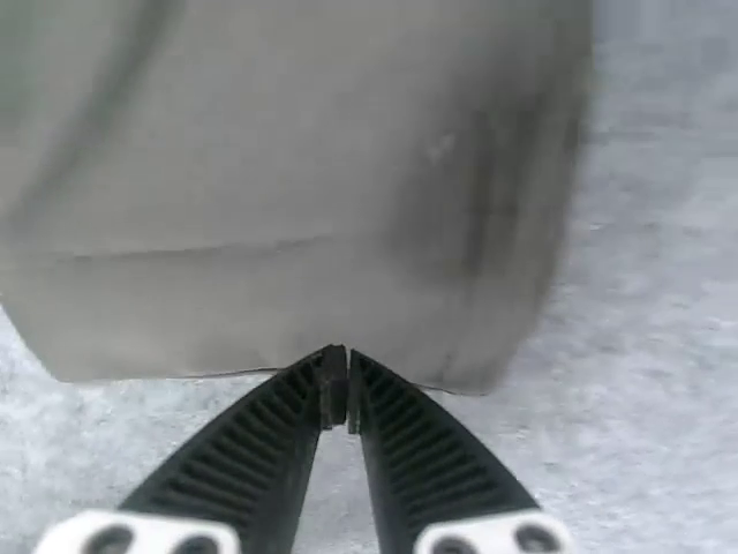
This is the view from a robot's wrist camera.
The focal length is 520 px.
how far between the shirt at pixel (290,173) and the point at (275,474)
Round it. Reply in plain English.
It's about 10 cm.
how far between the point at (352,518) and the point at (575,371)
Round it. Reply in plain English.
It's about 12 cm.
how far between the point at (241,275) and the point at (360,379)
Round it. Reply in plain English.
It's about 7 cm.
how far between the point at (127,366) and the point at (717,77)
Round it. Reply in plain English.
It's about 22 cm.
